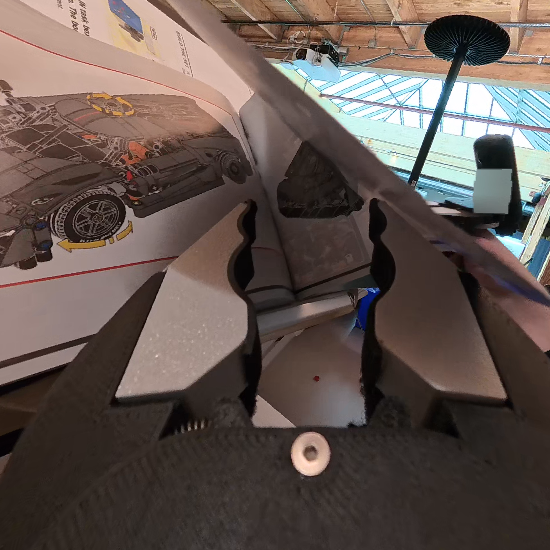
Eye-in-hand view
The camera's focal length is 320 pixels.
Between the point at <219, 157> and the point at <36, 210>, which is at greater depth?
Answer: The point at <219, 157>.
I'd like the distance from the camera to the lego instruction booklet at <79, 184>.
Answer: Approximately 0.154 m.
Depth estimate for the point at <303, 254>, please.
Answer: Approximately 0.244 m.
what depth is the point at <429, 269> at
Answer: Approximately 0.088 m.
